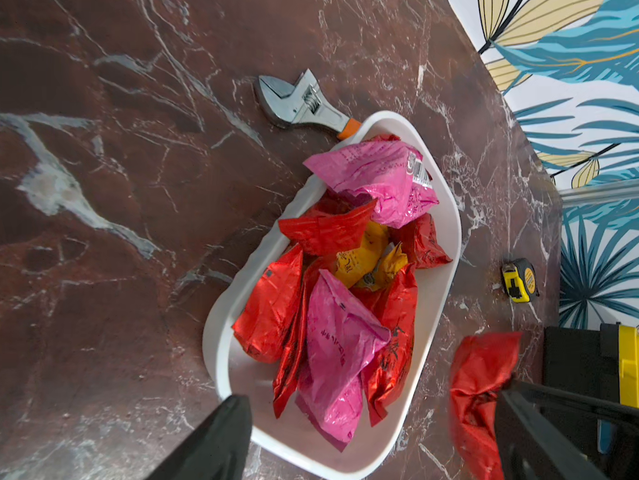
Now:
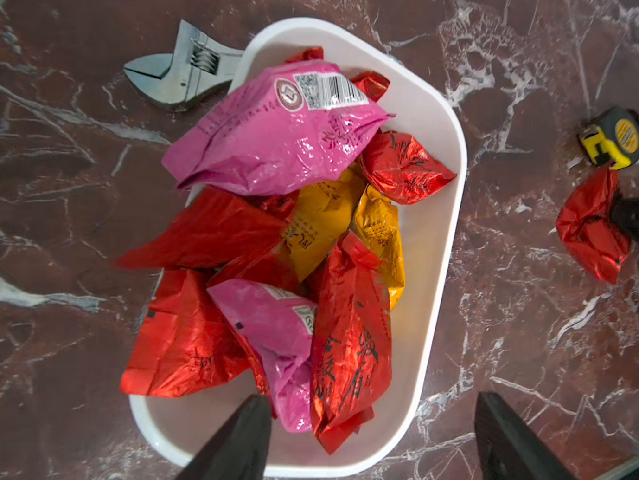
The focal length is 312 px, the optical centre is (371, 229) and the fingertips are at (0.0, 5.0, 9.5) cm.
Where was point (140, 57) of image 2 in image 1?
[270, 76]
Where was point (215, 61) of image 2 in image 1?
[316, 105]
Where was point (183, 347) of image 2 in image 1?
[278, 311]
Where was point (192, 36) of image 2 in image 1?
[312, 83]
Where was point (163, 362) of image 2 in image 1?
[263, 317]
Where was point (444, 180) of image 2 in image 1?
[445, 260]
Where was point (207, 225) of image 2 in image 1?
[347, 222]
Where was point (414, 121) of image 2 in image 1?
[436, 212]
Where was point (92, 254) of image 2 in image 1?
[167, 204]
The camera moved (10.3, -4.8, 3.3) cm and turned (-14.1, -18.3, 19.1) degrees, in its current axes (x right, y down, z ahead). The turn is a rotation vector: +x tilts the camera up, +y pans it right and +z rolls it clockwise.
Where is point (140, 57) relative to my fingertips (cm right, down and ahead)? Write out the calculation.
In image 1: (270, 76)
Lens distortion: small
With the camera's turn undone = (270, 76) rotated by (14.1, 18.3, -19.1) degrees = (305, 15)
Disparity in x = 305 − 140 = 165 px
Pixels from centre = 305 − 371 = -66 px
Depth = (focal length × move right − pixels from centre × move ahead) ÷ disparity = (312 × 10.3 − (-66) × 3.3) ÷ 165 = (3213.6 − (-217.8)) ÷ 165 = 3431.4 ÷ 165 = 20.8 cm
Right of the camera ≈ -15.4 cm
Down from the camera ≈ -10.8 cm
Offset = (right, down, depth) − fingertips = (-15.4, -10.8, 20.8) − (0.0, 5.0, 9.5) = (-15.4, -15.8, 11.3) cm
Would the fingertips close on that exact spot? no
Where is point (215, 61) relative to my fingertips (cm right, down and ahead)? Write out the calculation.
In image 1: (316, 105)
Lens distortion: small
With the camera's turn undone = (316, 105) rotated by (14.1, 18.3, -19.1) degrees = (359, 22)
Disparity in x = 359 − 215 = 144 px
Pixels from centre = 359 − 371 = -12 px
Depth = (focal length × move right − pixels from centre × move ahead) ÷ disparity = (312 × 10.3 − (-12) × 3.3) ÷ 144 = (3213.6 − (-39.6)) ÷ 144 = 3253.2 ÷ 144 = 22.6 cm
Right of the camera ≈ -11.3 cm
Down from the camera ≈ -11.4 cm
Offset = (right, down, depth) − fingertips = (-11.3, -11.4, 22.6) − (0.0, 5.0, 9.5) = (-11.3, -16.4, 13.1) cm
Would the fingertips close on that exact spot? no
